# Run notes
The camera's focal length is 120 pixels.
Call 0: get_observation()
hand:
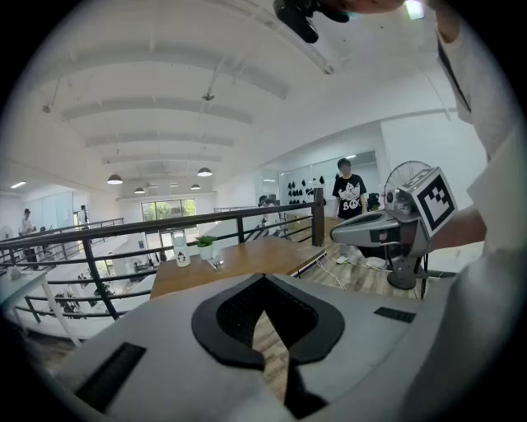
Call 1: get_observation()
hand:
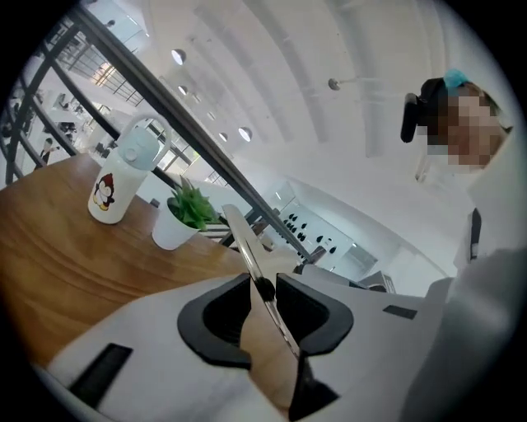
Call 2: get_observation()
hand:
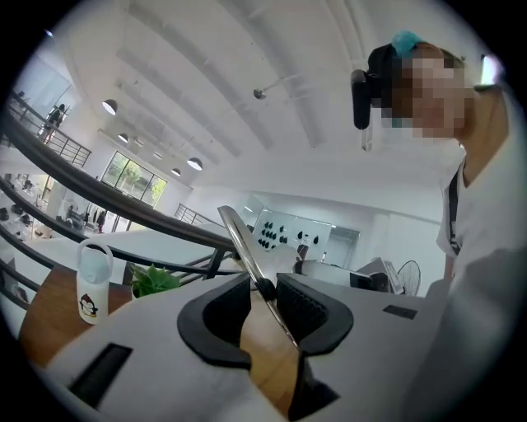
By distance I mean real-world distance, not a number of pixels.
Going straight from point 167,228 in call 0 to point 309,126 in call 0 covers 2.8 m.
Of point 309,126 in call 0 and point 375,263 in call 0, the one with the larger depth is point 309,126 in call 0.
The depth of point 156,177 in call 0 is 5.0 m.
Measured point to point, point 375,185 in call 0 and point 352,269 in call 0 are 3.2 m apart.
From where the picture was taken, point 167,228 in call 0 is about 0.9 m away.
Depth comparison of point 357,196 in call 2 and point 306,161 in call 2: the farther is point 306,161 in call 2.
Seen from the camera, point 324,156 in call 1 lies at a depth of 3.0 m.
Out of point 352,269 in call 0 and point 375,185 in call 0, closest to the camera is point 352,269 in call 0.
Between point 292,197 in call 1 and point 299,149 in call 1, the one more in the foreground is point 299,149 in call 1.
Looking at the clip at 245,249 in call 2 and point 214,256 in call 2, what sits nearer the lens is the clip at 245,249 in call 2.
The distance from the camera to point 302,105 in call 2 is 2.0 m.
